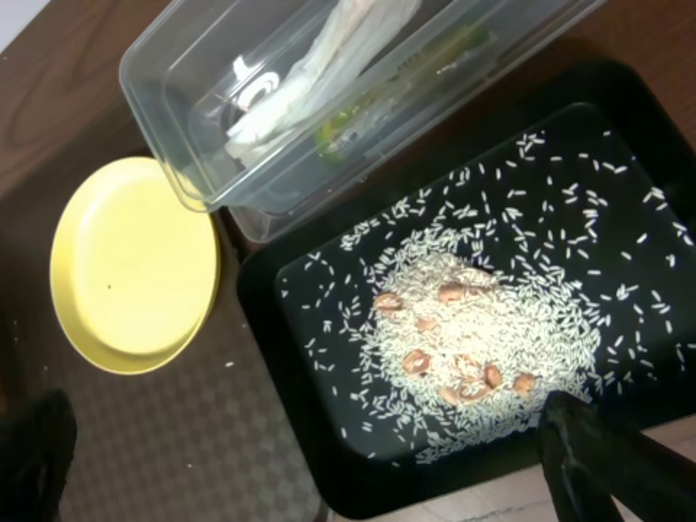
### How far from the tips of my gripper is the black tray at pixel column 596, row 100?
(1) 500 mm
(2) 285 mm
(2) 285 mm

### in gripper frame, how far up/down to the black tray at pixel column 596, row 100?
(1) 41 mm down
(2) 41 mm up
(2) 41 mm up

